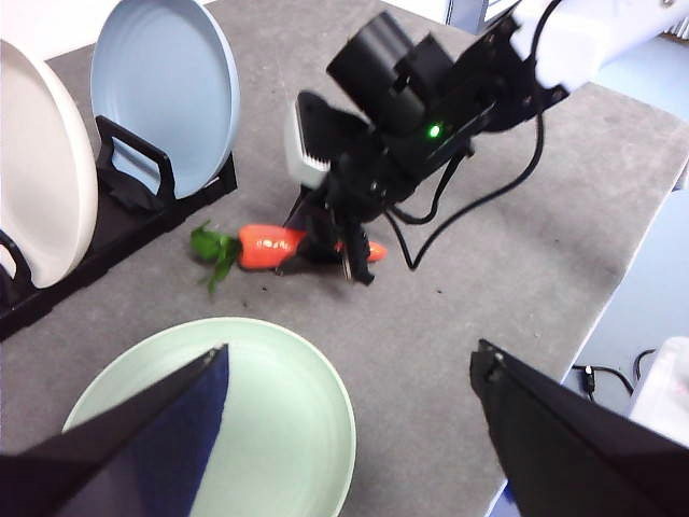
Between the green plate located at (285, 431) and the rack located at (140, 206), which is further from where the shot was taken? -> The rack, I'd say.
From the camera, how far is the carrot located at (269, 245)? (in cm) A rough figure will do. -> It's 45 cm away.
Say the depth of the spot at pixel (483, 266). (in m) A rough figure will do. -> It's about 0.50 m away.
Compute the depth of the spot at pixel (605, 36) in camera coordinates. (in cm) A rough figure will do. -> Around 29 cm.
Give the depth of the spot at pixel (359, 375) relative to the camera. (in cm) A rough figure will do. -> 41 cm from the camera.
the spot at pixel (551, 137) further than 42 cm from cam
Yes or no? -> yes
